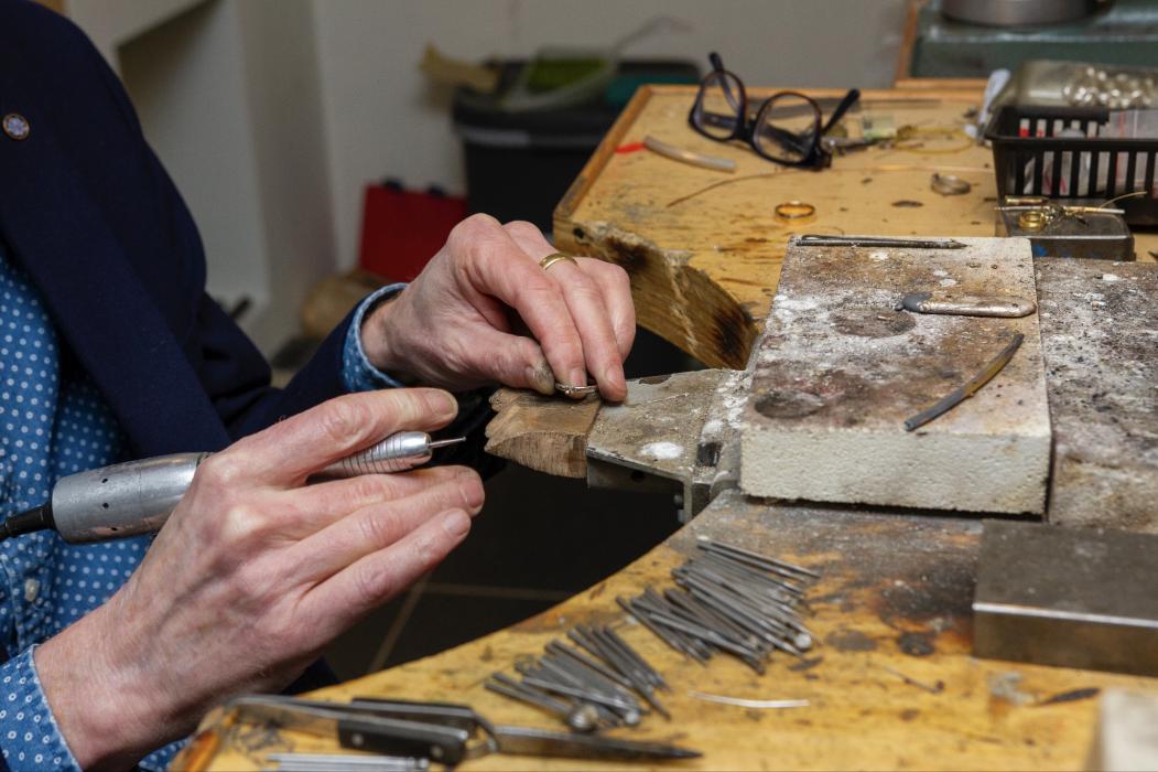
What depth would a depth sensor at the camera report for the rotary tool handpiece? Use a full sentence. In this image, the depth of the rotary tool handpiece is roughly 33.4 inches.
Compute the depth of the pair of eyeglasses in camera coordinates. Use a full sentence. The pair of eyeglasses has a depth from the camera of 49.6 inches.
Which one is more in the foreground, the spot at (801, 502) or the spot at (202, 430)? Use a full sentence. Looking at the spot at (801, 502) and the spot at (202, 430), the camera sits closer to the spot at (801, 502).
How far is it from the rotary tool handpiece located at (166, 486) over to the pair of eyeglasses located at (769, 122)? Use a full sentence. The rotary tool handpiece located at (166, 486) and the pair of eyeglasses located at (769, 122) are 22.1 inches apart.
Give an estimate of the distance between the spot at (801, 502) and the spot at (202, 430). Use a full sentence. The spot at (202, 430) lies at a distance from the spot at (801, 502) of about 14.0 inches.
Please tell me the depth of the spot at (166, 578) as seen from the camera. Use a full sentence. The distance between the lens and the spot at (166, 578) is 32.1 inches.
